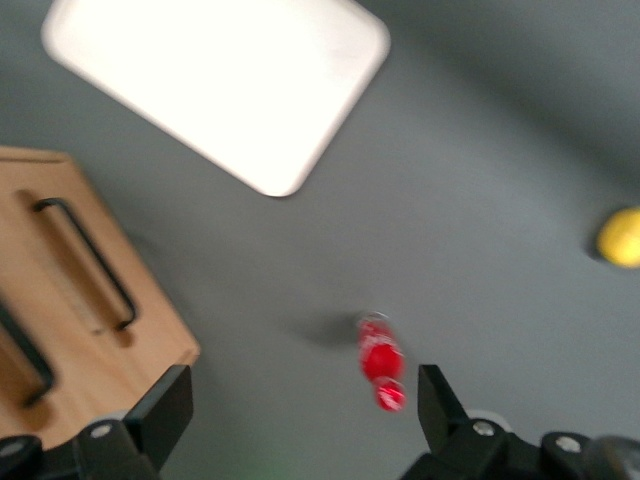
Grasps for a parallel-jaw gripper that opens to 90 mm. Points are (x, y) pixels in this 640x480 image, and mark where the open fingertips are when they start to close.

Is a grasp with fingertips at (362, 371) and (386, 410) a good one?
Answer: Yes

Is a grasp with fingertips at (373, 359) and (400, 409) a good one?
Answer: Yes

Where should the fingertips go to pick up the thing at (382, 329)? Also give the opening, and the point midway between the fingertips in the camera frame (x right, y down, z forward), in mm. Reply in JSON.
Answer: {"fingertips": [[358, 375], [415, 387]], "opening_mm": 66, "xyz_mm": [70, 157, 427]}

